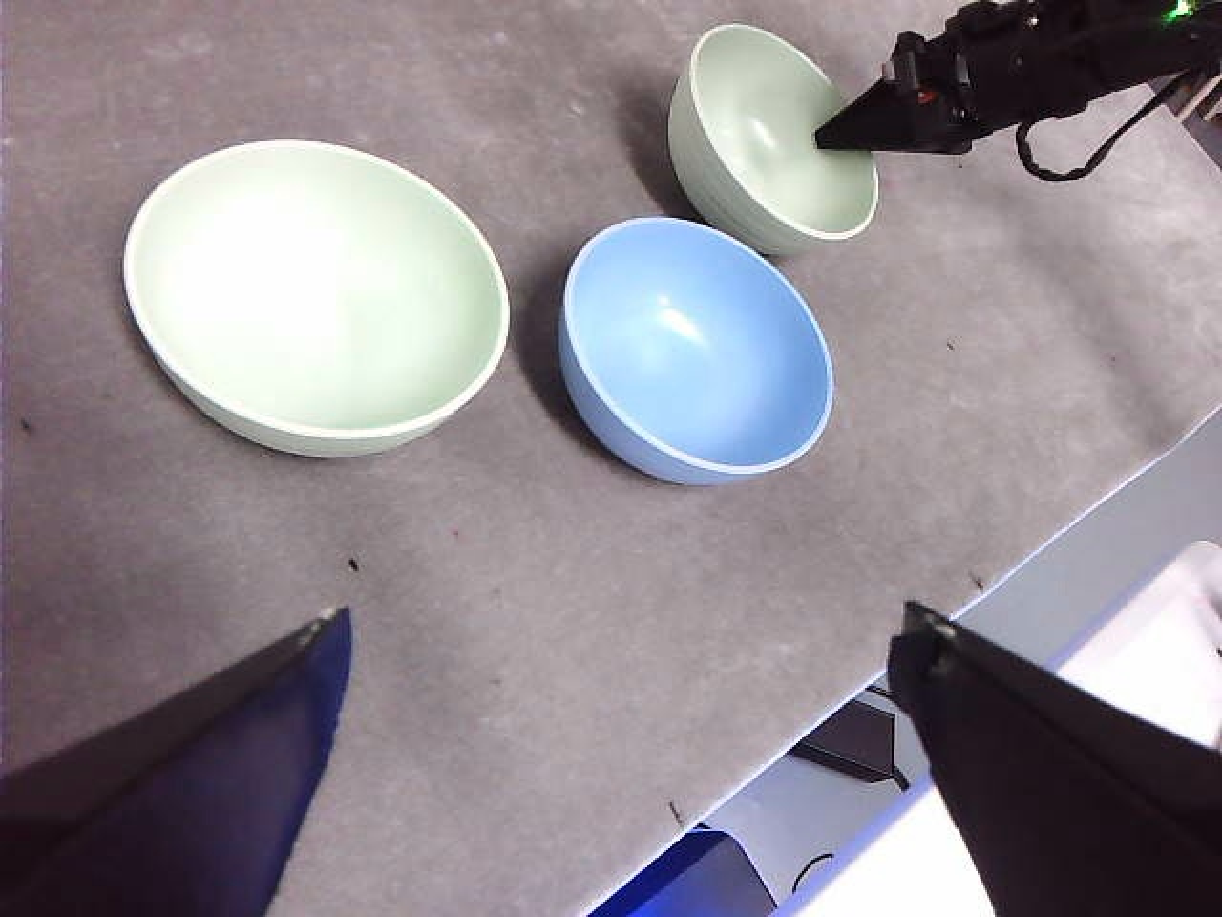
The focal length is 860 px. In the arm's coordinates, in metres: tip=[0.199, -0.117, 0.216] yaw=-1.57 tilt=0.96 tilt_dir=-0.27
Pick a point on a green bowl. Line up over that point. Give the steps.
Green bowl: at (316, 291)
Going straight down, the gripper lands at: (411, 841)
Offset right in the picture ≈ -0.071 m
Offset up in the picture ≈ 0.214 m
Picture right, in the arm's axes = (cos(yaw), sin(yaw)) = (cos(-1.57), sin(-1.57)) = (0.001, -1.000)
Picture up, in the arm's axes = (-sin(yaw), cos(yaw)) = (1.000, 0.001)
Move = offset right × picture right + offset up × picture up = -0.071 × (0.001, -1.000) + 0.214 × (1.000, 0.001) = (0.214, 0.071) m
New position = tip + move = (0.199, -0.117) + (0.214, 0.071) = (0.413, -0.046) m
Length of the move = √(0.214² + 0.071²) = 0.225 m
Lined up before the move (within 0.02 m)? 0.225 ≥ 0.02, so no
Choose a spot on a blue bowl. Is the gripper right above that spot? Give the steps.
Blue bowl: at (697, 348)
Going straight down, the gripper lands at: (411, 841)
Offset right in the picture ≈ 0.114 m
Offset up in the picture ≈ 0.238 m
Picture right, in the arm's axes = (cos(yaw), sin(yaw)) = (cos(-1.57), sin(-1.57)) = (0.001, -1.000)
Picture up, in the arm's axes = (-sin(yaw), cos(yaw)) = (1.000, 0.001)
Move = offset right × picture right + offset up × picture up = 0.114 × (0.001, -1.000) + 0.238 × (1.000, 0.001) = (0.238, -0.114) m
New position = tip + move = (0.199, -0.117) + (0.238, -0.114) = (0.437, -0.231) m
Length of the move = √(0.238² + (-0.114)²) = 0.264 m
Lined up (within 0.02 m)? 0.264 ≥ 0.02, so no
